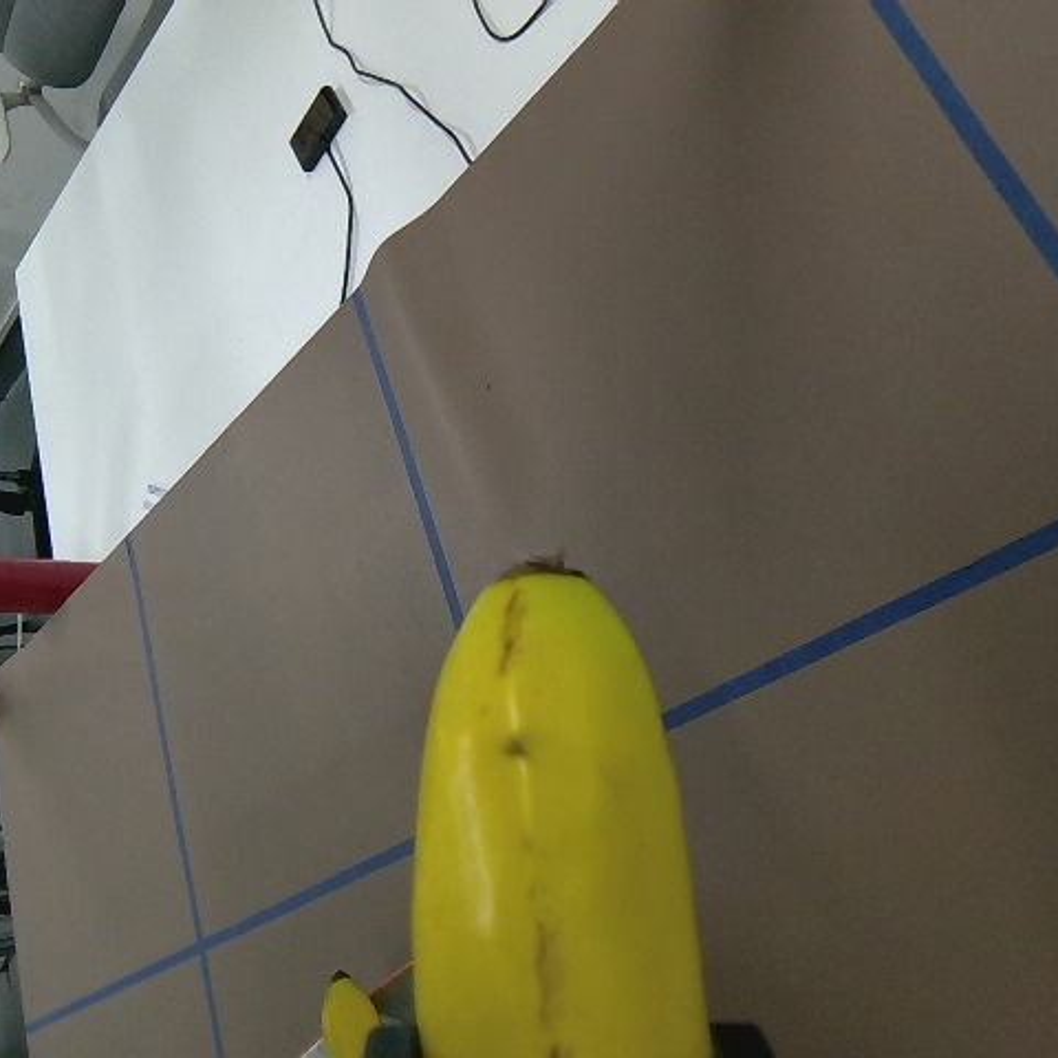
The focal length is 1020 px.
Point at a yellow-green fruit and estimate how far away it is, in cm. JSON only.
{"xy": [556, 948], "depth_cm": 13.5}
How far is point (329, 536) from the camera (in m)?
0.789
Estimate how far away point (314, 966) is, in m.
0.765
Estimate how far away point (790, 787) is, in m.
0.505
